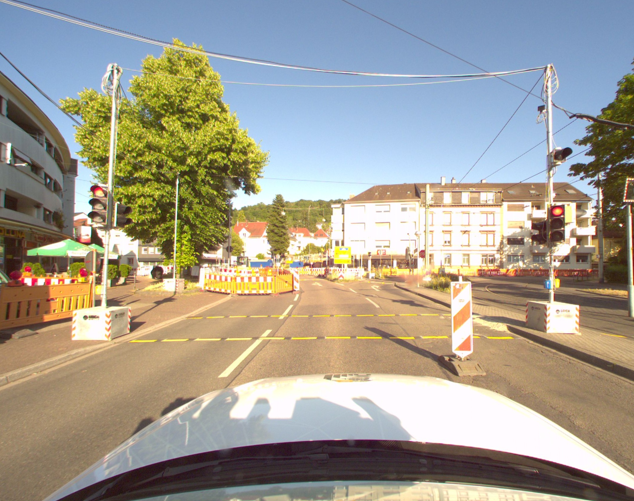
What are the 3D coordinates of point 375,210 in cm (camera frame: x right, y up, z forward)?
(1011, 668, 4876)

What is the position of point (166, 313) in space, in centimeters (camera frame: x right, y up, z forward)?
(-494, -208, 1007)

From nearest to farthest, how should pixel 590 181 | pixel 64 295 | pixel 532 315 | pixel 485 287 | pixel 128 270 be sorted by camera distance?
pixel 532 315 → pixel 64 295 → pixel 590 181 → pixel 485 287 → pixel 128 270

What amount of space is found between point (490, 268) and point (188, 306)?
152 ft

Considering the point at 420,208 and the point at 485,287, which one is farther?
the point at 420,208

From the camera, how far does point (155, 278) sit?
99.4ft

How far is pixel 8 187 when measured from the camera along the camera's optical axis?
19.2 m

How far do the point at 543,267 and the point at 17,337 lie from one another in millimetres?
55862

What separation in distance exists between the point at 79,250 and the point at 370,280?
21.5 meters

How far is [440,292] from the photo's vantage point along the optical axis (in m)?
14.8

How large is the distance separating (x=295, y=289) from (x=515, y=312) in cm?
1123

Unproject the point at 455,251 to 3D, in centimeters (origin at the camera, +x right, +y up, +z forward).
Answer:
(2262, -8, 4525)

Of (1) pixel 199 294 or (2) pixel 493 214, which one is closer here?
(1) pixel 199 294

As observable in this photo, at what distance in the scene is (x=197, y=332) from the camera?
704 cm

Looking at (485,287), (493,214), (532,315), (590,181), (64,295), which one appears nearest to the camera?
(532,315)

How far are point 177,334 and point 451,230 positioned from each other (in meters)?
46.3

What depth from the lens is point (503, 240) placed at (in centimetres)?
4412

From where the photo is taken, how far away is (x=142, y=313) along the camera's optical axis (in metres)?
9.88

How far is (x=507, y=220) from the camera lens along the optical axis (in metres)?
44.3

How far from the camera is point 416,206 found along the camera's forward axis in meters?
46.7

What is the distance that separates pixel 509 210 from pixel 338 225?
28016 millimetres

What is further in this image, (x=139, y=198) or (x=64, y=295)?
(x=139, y=198)

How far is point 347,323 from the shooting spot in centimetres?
760
